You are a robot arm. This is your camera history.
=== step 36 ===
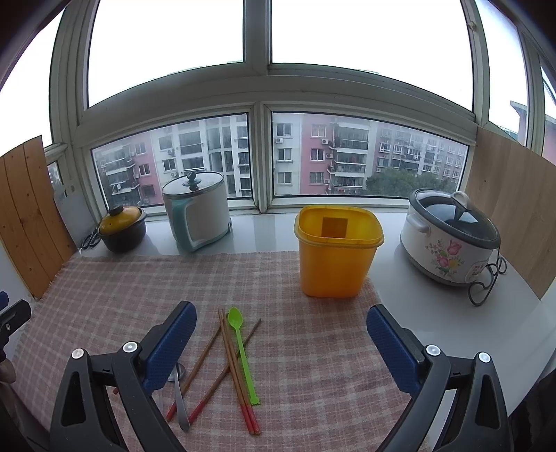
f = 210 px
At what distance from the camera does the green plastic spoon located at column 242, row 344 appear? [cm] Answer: Depth: 30.4 cm.
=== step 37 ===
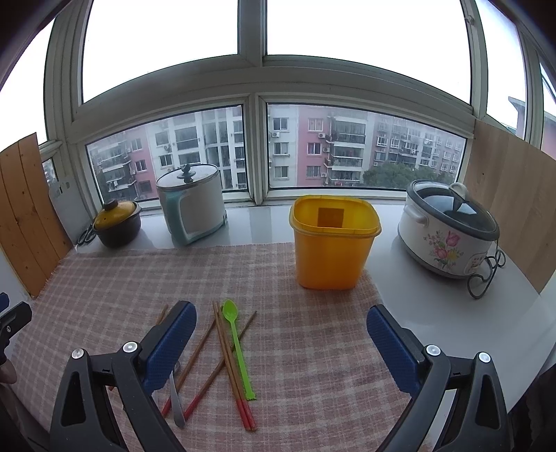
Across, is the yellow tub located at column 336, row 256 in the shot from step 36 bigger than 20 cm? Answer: No
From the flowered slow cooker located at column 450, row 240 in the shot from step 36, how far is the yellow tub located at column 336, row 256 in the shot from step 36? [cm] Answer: Close to 25.6 cm.
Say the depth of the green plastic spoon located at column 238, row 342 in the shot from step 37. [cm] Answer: I'd say 29.4 cm.
